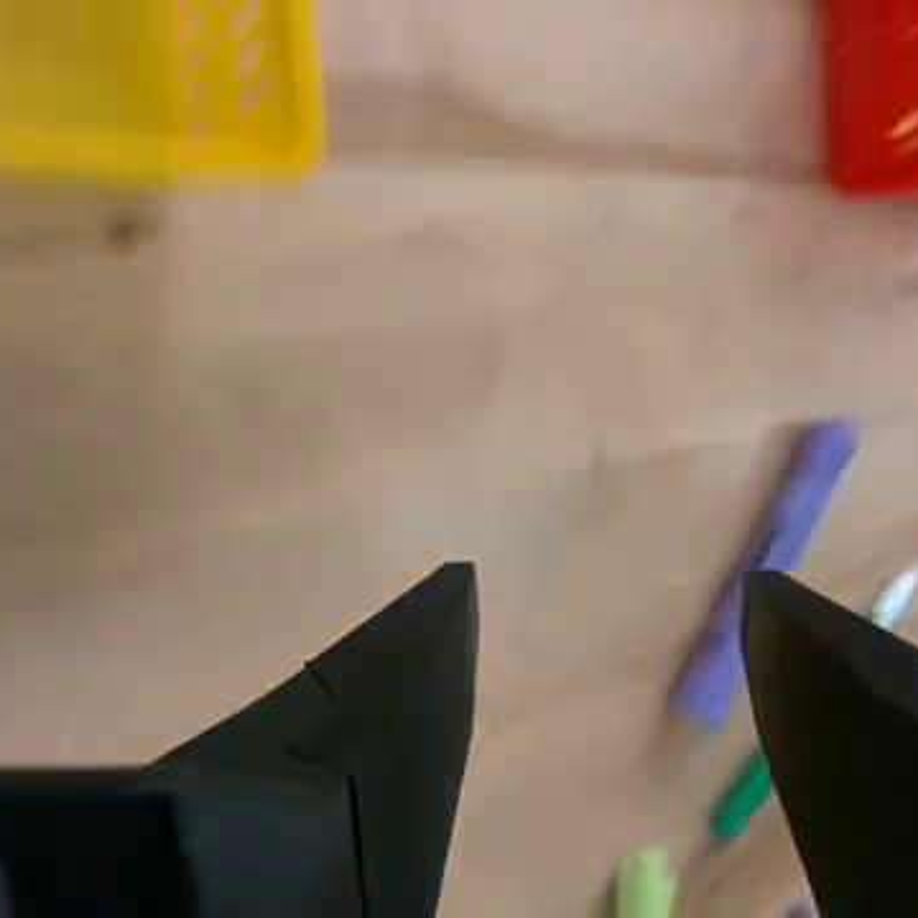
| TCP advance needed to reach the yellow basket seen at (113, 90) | 9.4 centimeters |
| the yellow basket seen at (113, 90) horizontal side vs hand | left |
